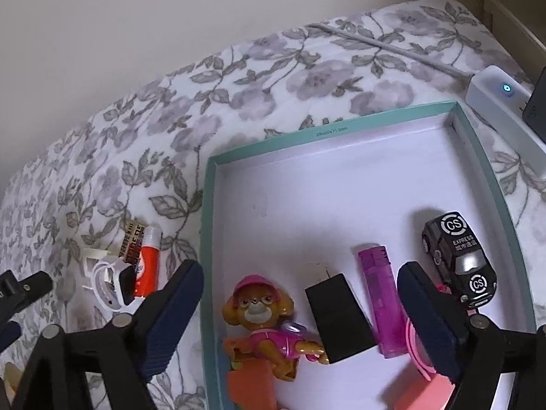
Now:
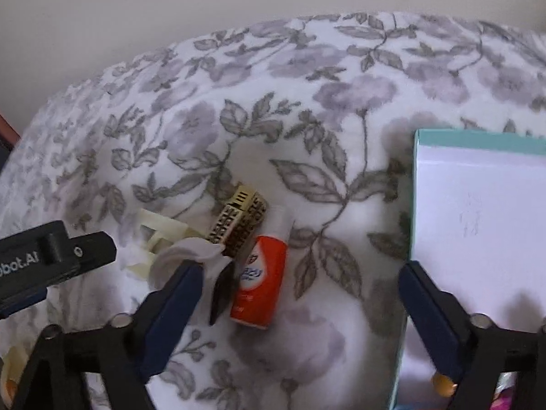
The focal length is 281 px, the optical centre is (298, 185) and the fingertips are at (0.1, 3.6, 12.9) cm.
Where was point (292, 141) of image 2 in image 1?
[158, 182]
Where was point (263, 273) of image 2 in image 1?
[143, 267]
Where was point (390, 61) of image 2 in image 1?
[221, 97]
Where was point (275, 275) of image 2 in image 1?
[151, 268]
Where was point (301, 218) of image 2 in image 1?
[165, 231]
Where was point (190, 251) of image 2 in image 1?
[105, 263]
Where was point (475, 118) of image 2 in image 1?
[275, 126]
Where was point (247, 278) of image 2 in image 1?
[137, 272]
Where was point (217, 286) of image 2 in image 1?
[125, 281]
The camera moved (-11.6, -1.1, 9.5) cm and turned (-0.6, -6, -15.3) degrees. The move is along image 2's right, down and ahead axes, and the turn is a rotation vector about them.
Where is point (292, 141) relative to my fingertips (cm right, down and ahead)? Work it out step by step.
Same point in image 1: (158, 182)
Lens distortion: too large to triangulate
Depth ≈ 21.2 cm
Right of the camera = (x - centre x) * depth / focal length = (292 - 298) * 21.2 / 281 = -0.5 cm
Down from the camera = (y - centre y) * depth / focal length = (141 - 185) * 21.2 / 281 = -3.3 cm
Offset = (right, down, depth) - fingertips = (-0.5, -3.3, 21.2) - (0.1, 3.6, 12.9) = (-0.6, -6.9, 8.3) cm
Would closing now pinch that exact spot? no
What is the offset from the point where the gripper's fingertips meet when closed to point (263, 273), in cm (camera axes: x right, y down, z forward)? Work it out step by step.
Same point in image 1: (143, 267)
Lens distortion: too large to triangulate
Depth ≈ 14.6 cm
Right of the camera = (x - centre x) * depth / focal length = (263 - 298) * 14.6 / 281 = -1.8 cm
Down from the camera = (y - centre y) * depth / focal length = (273 - 185) * 14.6 / 281 = 4.6 cm
Offset = (right, down, depth) - fingertips = (-1.8, 4.6, 14.6) - (0.1, 3.6, 12.9) = (-1.9, 1.0, 1.7) cm
Would closing now pinch that exact spot? maybe
